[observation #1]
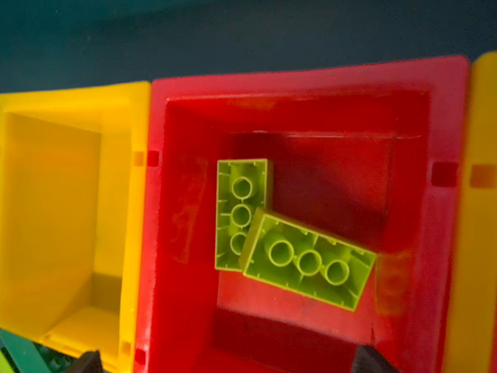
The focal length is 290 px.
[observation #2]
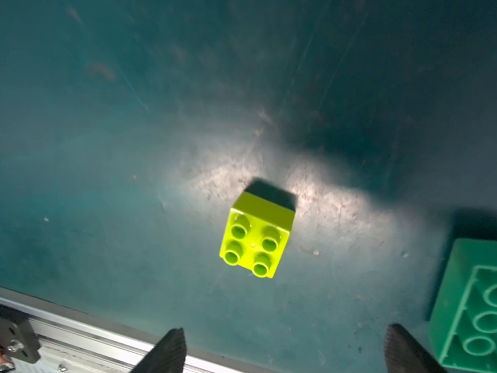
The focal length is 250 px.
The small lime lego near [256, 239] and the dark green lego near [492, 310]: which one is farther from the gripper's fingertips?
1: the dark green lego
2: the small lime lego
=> 1
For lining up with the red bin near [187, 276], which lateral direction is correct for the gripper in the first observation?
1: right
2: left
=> 2
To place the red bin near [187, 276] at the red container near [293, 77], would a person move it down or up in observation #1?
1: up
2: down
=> 1
